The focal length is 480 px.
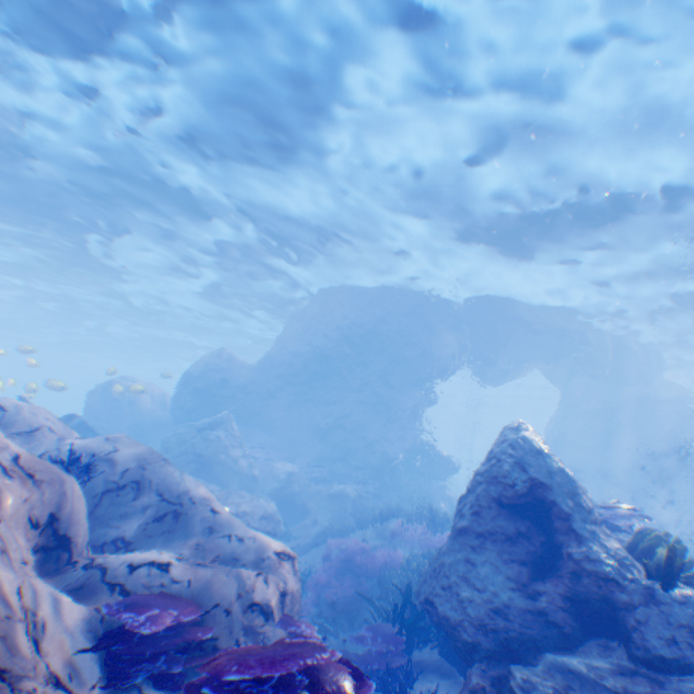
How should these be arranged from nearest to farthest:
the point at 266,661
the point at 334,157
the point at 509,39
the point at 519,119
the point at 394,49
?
the point at 266,661, the point at 509,39, the point at 394,49, the point at 519,119, the point at 334,157

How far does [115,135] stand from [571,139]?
13.4 meters

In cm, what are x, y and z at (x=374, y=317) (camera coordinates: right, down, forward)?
(153, -139, 2475)

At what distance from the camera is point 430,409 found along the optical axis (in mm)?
73873

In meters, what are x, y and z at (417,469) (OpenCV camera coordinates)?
(3.88, 6.74, 25.44)

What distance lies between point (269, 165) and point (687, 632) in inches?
626

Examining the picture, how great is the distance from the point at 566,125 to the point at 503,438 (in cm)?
877

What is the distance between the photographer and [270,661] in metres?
3.42

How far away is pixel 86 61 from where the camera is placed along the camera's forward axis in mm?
13406

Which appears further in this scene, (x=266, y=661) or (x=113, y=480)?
(x=113, y=480)

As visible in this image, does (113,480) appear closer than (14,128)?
Yes

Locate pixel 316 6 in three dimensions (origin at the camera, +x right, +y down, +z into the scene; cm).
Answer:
(-54, -683, 1061)

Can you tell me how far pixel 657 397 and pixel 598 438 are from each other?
4.06 m

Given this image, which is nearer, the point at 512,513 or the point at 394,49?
the point at 512,513

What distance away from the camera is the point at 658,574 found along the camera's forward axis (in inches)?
218

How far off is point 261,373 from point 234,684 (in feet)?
70.0

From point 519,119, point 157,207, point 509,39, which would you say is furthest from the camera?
point 157,207

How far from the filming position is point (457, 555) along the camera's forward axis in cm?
724

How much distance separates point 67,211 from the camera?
73.6 feet

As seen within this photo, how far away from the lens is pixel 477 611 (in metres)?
6.20

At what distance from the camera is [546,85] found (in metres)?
11.3

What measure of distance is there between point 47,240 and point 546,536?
89.5 feet

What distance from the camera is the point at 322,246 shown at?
21748 millimetres
